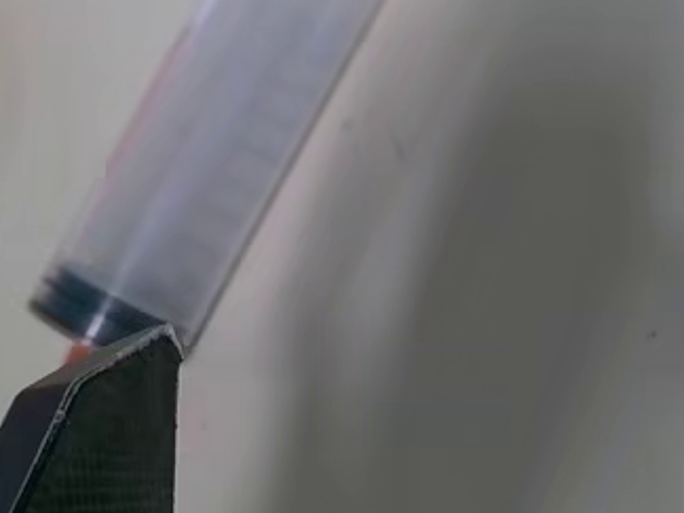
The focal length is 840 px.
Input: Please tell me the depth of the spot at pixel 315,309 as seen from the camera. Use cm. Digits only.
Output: 18.4
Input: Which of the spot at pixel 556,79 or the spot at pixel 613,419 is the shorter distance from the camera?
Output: spot at pixel 613,419
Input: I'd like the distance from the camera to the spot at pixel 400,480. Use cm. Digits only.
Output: 16.6
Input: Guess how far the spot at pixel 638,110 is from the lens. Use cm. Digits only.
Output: 17.9
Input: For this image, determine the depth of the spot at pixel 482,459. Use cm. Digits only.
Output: 16.2
